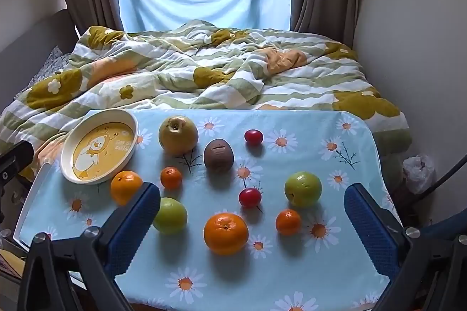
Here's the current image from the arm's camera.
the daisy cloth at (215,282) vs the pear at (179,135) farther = pear
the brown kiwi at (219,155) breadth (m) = 0.050
